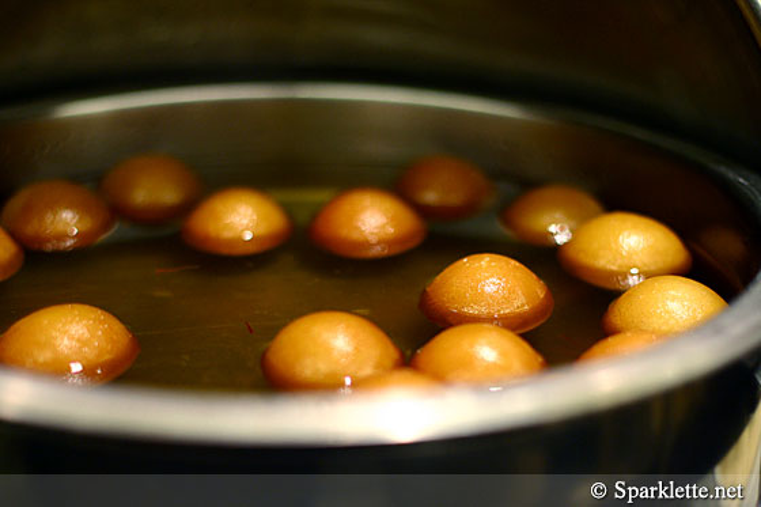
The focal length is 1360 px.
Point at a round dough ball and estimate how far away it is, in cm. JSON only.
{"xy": [328, 352], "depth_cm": 39.6}
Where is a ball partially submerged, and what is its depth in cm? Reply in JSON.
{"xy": [487, 294], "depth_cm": 44.3}
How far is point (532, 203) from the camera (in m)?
0.520
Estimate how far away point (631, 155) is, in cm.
53.7
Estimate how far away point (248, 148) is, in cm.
57.7
